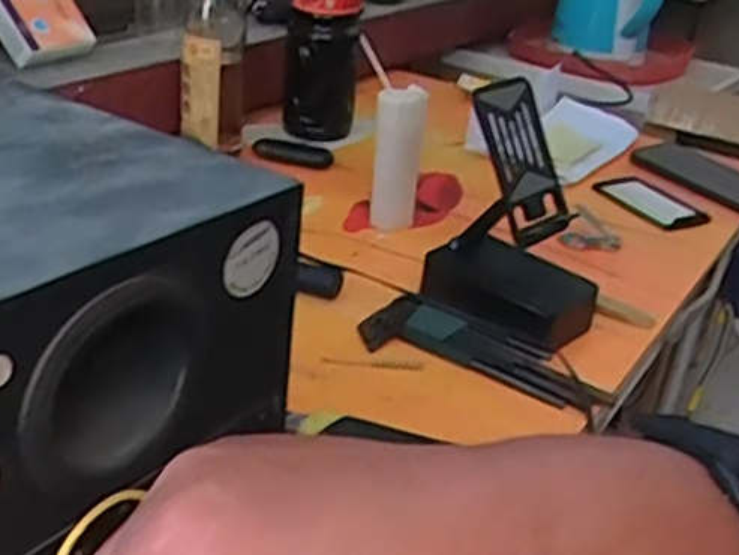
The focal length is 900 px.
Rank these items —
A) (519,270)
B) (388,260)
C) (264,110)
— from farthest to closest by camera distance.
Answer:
(264,110), (388,260), (519,270)

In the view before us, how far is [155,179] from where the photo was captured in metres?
0.301

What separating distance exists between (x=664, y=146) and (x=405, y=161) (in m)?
0.370

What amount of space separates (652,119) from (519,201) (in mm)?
609

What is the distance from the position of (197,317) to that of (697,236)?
0.646 m

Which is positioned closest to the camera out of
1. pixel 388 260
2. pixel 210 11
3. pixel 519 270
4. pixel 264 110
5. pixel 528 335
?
pixel 528 335

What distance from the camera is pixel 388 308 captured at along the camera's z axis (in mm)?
670

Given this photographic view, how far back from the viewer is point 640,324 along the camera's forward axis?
0.709 metres

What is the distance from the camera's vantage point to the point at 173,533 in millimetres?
191

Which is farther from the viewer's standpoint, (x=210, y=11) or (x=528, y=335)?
(x=210, y=11)

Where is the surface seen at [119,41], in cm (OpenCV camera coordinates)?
(-26.2, -24.7, 93.0)

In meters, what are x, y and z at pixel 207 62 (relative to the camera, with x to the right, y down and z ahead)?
(-0.154, -0.205, 0.850)

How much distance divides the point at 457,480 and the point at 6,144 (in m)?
0.204

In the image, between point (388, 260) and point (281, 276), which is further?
point (388, 260)

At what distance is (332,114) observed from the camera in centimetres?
100.2

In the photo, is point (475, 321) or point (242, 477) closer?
point (242, 477)

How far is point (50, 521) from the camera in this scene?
10.24 inches

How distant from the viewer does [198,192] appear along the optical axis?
29.2 cm

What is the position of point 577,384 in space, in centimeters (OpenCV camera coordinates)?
(14.1, 7.2, 60.8)

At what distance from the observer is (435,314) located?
0.659 m

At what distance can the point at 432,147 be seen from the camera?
1053 millimetres

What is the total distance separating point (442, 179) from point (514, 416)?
1.327 feet
